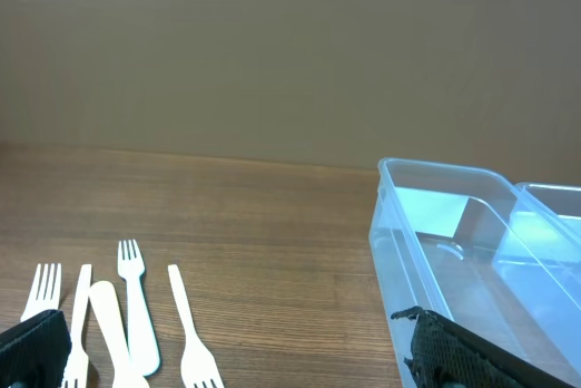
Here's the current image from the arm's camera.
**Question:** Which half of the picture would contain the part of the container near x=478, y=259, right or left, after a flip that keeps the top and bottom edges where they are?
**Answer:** left

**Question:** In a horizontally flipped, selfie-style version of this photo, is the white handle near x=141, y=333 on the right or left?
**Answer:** right

